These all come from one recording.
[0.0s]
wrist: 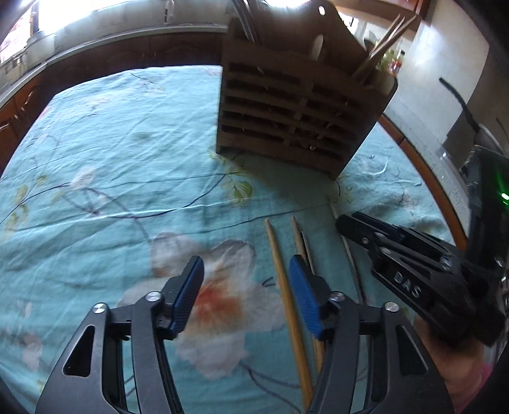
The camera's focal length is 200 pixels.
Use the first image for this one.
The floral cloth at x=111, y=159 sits 16.4 centimetres from the camera.
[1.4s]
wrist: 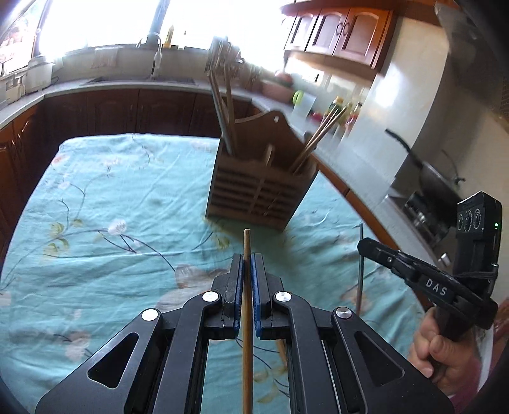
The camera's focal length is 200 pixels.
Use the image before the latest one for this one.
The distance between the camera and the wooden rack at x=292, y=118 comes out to 15.4 centimetres.
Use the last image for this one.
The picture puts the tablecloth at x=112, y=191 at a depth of 28.8 centimetres.
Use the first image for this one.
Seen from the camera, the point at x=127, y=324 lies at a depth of 6.1 centimetres.
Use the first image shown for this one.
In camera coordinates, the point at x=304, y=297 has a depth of 8.6 centimetres.
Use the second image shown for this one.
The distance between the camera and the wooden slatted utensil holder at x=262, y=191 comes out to 28.7 centimetres.
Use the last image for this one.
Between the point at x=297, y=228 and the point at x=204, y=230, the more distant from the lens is the point at x=297, y=228.
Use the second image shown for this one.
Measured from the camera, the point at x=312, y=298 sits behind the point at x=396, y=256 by 11.7 centimetres.
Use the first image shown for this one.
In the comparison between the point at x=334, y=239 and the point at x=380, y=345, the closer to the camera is the point at x=380, y=345.
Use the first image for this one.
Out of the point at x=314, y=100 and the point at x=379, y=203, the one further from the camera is the point at x=379, y=203.
